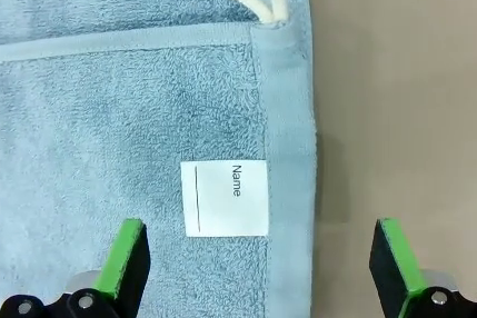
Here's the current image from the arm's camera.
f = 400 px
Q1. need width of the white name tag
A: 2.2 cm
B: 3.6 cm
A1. B

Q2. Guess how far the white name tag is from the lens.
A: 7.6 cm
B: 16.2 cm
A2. B

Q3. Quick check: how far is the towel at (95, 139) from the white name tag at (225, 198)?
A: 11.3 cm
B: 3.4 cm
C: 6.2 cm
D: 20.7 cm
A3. C

